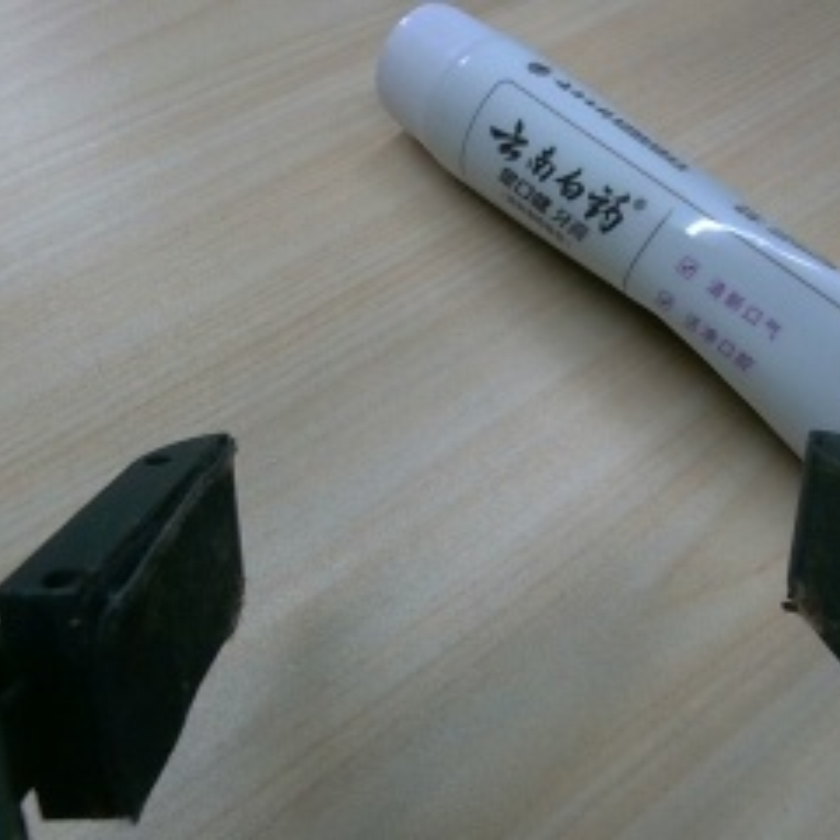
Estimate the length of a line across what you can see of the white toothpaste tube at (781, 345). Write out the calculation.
Real span ~ 2.6 cm
Opposite edges: (748, 401), (831, 263)
Apparent span = sqrt((831 - 748)**2 + (401 - 263)**2) = 161 px
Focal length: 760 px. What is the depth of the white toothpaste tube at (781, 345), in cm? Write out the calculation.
Depth = focal length * real span / apparent span = 760 * 2.6 / 161 = 12.3 cm
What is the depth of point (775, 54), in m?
0.197
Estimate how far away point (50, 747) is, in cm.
6.5
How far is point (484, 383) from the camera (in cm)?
14.6
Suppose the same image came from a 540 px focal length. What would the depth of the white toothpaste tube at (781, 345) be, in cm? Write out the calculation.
Depth = focal length * real span / apparent span = 540 * 2.6 / 161 = 8.7 cm
